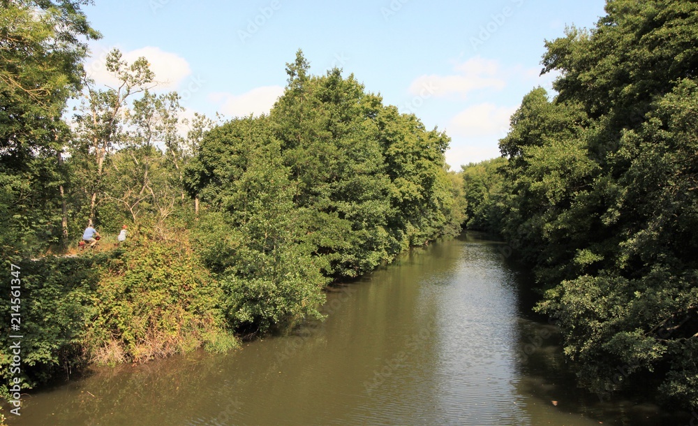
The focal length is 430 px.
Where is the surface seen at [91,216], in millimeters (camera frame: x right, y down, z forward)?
(-14719, 220, 24438)

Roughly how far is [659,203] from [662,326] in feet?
10.2

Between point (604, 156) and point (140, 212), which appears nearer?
point (604, 156)

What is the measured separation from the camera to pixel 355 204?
1030 inches

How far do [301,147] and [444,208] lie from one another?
37.9 meters

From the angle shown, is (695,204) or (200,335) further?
(200,335)

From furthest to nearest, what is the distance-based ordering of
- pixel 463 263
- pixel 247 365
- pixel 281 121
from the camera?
pixel 463 263
pixel 281 121
pixel 247 365

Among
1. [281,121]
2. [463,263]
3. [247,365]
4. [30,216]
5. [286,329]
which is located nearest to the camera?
[30,216]

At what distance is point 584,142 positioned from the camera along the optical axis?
18.0 metres

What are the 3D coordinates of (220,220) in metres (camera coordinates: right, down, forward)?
(-5.63, 0.32, 18.67)

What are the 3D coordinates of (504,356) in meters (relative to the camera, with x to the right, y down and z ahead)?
(6.17, 5.69, 16.95)

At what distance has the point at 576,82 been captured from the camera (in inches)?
858

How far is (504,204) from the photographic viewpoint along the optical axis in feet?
177

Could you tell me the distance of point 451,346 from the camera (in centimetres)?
1817

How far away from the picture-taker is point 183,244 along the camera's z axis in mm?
15812

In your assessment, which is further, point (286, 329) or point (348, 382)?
point (286, 329)

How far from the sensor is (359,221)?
2698 cm

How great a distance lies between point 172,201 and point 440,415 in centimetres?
1937

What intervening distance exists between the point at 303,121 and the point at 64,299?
53.8ft

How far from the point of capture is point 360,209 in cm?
2620

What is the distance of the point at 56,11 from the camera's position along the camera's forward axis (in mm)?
12867

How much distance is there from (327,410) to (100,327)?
7.44m

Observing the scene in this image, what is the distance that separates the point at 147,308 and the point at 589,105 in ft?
73.5
